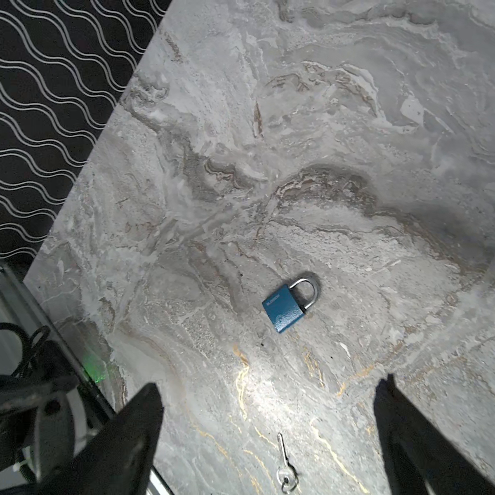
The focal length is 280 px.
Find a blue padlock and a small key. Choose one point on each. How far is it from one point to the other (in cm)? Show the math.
Blue padlock: at (282, 308), depth ≈ 29.5 cm
Small key: at (285, 475), depth ≈ 27.5 cm
Difference in the image plane ≈ 15.1 cm
Depth difference = 29.5 - 27.5 = 2.0 cm
Straight-line distance = sqrt(difference in the image plane^2 + depth difference^2) = sqrt(15.1^2 + 2.0^2) = 15.2 cm
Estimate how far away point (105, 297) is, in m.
0.415
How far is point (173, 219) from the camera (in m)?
0.394
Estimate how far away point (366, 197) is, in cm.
29.8
